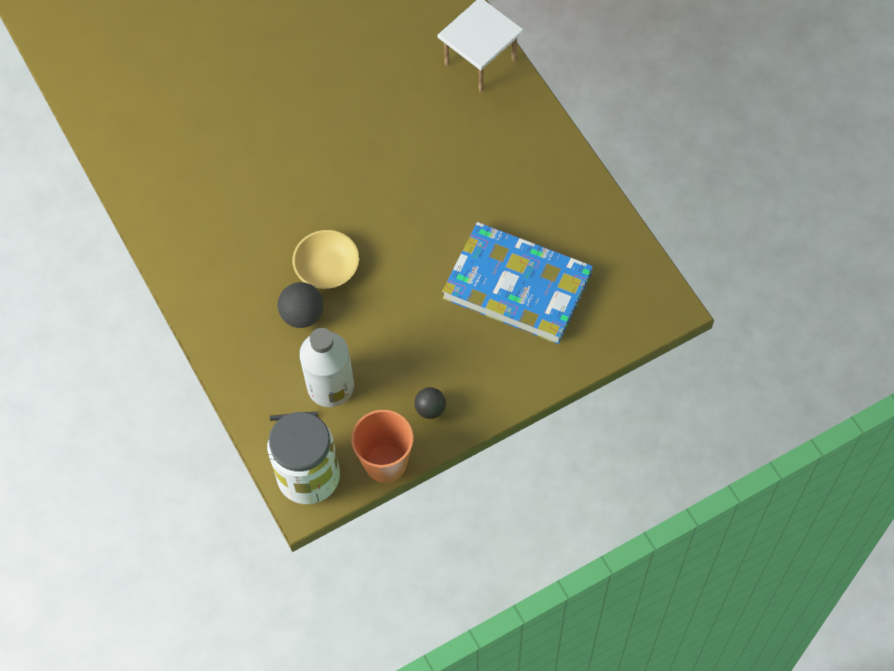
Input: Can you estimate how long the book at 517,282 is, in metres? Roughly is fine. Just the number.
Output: 0.2
